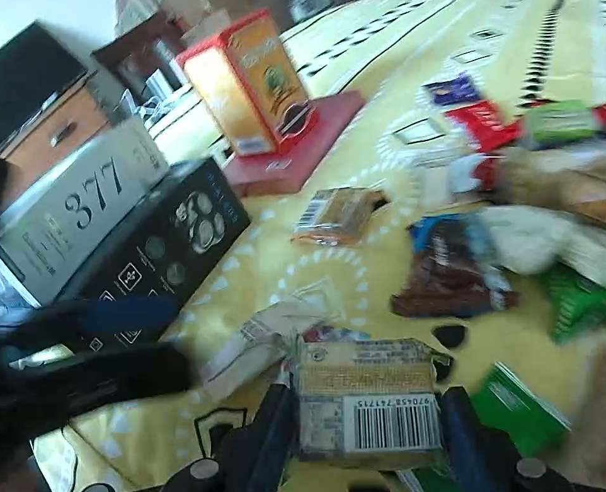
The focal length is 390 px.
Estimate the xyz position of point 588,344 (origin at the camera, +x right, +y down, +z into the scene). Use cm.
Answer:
(12.7, 4.1, 13.5)

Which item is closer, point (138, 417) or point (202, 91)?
point (138, 417)

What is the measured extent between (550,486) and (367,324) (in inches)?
6.14

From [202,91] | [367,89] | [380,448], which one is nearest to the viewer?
[380,448]

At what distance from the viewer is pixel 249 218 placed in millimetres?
347

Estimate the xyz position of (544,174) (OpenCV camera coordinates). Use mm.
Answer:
(116, -39, 162)

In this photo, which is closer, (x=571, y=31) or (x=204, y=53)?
(x=204, y=53)

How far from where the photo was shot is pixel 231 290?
28.4cm

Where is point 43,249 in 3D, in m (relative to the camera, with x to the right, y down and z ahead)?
(-0.187, -0.004, 0.233)

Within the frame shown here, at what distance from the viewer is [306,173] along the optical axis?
0.36 m

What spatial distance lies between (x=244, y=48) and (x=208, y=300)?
0.748 ft

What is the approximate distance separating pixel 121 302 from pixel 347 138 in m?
0.27

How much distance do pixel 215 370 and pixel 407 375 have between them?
0.14 meters

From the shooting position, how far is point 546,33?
0.41m

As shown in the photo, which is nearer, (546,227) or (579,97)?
(546,227)

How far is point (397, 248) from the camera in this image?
23.7 cm

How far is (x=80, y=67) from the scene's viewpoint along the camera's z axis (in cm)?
131.4

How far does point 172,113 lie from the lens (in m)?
0.89

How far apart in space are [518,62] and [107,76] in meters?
1.74

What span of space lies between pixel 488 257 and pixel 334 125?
269 millimetres

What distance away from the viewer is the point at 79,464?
0.22m

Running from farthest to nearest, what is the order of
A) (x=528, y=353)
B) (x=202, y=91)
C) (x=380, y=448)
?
(x=202, y=91) → (x=528, y=353) → (x=380, y=448)

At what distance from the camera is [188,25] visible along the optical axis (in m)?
1.62
